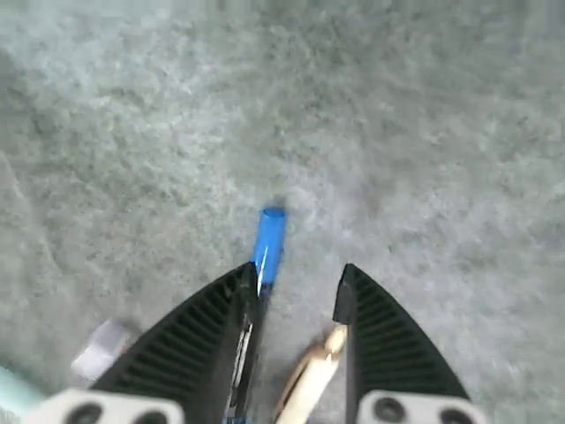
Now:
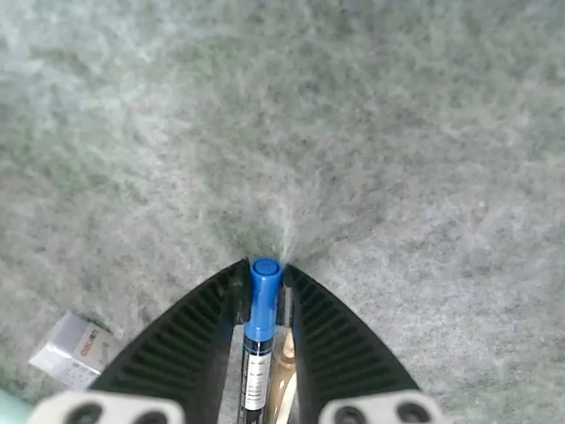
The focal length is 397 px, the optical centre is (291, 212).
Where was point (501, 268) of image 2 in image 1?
[494, 262]
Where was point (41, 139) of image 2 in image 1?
[102, 158]
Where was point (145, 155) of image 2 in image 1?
[186, 166]
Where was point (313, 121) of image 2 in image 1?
[317, 130]
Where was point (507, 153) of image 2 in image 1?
[479, 152]
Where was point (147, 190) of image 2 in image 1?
[188, 195]
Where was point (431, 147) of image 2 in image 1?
[416, 151]
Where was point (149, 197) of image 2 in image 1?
[189, 201]
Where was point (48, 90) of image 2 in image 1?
[111, 120]
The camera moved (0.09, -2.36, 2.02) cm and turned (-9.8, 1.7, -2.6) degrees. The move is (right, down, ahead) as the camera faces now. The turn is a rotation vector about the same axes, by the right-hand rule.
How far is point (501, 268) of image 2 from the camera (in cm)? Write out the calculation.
Match in image 1: (494, 262)
Lens distortion: small
Without the rotation = (494, 262) rotated by (9.8, -1.7, 2.6) degrees = (477, 202)
Shift in y = 202 - 268 = -66 px
Pixels from centre = 202 - 212 = -10 px
Depth = (focal length * move down - pixels from centre * move ahead) / shift = (397 * (-2.36) - (-10) * 2.02) / (-66) = (-936.92 - (-20.2)) / (-66) = -916.72 / (-66) = 13.9 cm
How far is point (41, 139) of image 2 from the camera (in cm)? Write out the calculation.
Match in image 1: (102, 158)
Lens distortion: small
Without the rotation = (102, 158) rotated by (9.8, -1.7, 2.6) degrees = (83, 76)
Shift in y = 76 - 139 = -63 px
Pixels from centre = 76 - 212 = -136 px
Depth = (focal length * move down - pixels from centre * move ahead) / shift = (397 * (-2.36) - (-136) * 2.02) / (-63) = (-936.92 - (-274.72)) / (-63) = -662.2 / (-63) = 10.5 cm
